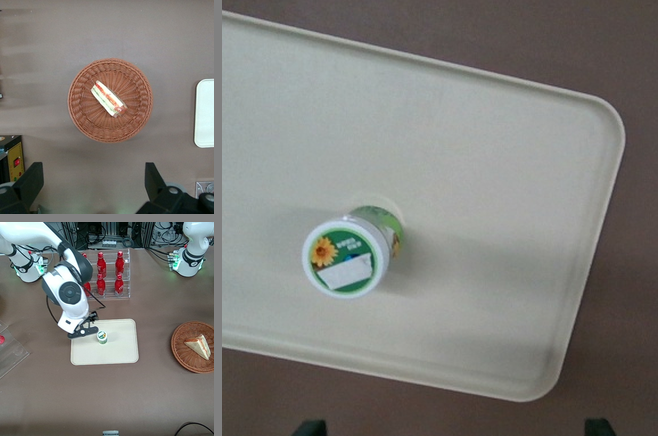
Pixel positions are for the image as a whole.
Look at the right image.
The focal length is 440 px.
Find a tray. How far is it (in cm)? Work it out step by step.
Location: (492, 192)
Endpoints: (307, 363), (381, 47)
Apparent size = √((381 − 307)² + (363 − 47)²) = 325 px
Physical size ≈ 27.5 cm
Distance = focal length × physical size / apparent size = 440 × 27.5 / 325 = 37.2 cm
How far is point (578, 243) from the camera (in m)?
0.373
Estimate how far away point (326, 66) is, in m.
0.333
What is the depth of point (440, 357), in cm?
40.2
